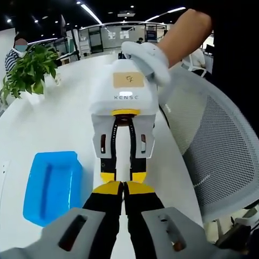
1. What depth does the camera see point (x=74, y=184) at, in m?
Maybe 0.182 meters.
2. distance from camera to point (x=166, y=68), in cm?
Maybe 9.0 centimeters.
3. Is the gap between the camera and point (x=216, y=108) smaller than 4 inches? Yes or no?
no
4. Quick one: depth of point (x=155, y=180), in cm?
It's about 21.9 centimeters away.
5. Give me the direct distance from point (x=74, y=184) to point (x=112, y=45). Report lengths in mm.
Roughly 6527 millimeters in a straight line.
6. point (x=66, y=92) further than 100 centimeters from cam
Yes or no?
no
